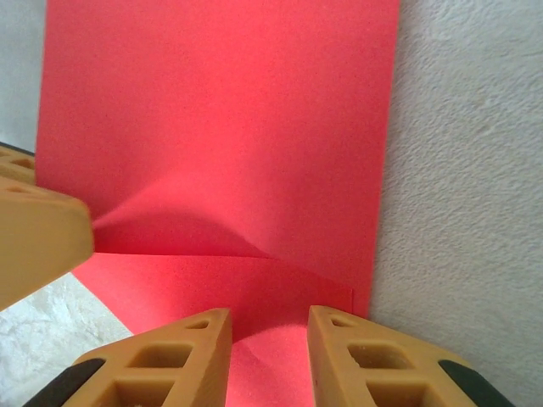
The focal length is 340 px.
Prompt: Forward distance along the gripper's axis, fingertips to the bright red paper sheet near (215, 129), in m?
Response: 0.021 meters forward.

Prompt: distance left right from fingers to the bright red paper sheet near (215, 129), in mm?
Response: Roughly 15 millimeters to the left.

